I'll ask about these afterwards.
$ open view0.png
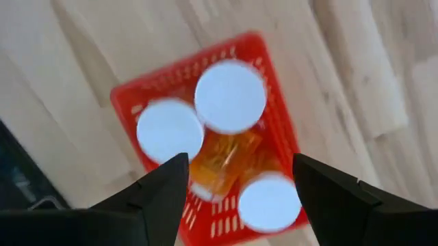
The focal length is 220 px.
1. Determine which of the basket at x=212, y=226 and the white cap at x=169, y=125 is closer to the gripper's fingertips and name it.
white cap
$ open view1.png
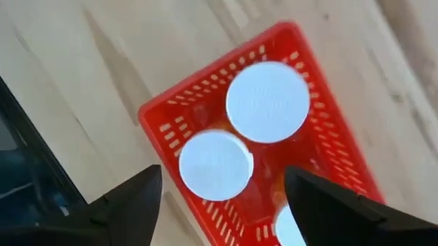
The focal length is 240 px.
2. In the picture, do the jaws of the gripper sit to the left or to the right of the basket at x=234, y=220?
left
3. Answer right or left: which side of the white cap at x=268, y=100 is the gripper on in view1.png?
left
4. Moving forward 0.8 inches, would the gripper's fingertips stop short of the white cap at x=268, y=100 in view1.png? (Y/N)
Y.
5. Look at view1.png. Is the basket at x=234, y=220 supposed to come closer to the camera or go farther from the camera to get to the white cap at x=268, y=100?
closer
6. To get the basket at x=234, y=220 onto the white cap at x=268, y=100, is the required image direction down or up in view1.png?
up
